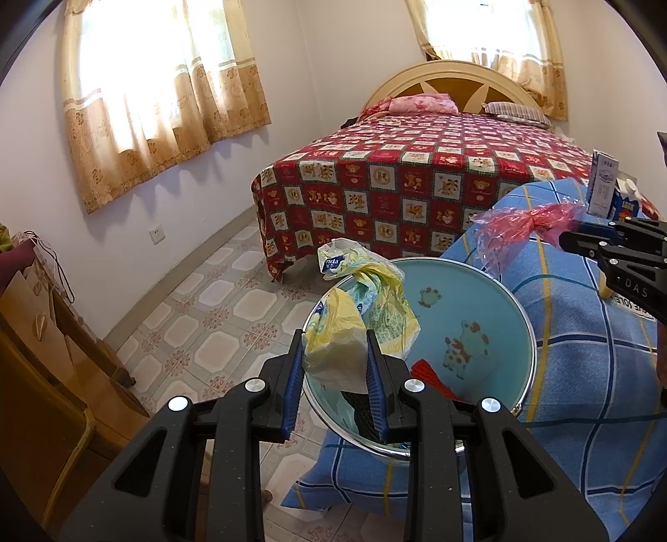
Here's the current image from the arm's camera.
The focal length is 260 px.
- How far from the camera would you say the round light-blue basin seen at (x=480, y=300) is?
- 262 millimeters
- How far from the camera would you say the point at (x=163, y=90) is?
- 944 millimeters
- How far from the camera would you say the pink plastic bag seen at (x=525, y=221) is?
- 294 millimeters
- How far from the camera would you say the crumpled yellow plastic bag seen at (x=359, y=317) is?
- 109 millimeters
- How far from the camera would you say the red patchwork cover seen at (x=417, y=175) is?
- 681 millimeters
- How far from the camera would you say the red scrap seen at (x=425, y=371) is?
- 357 millimeters
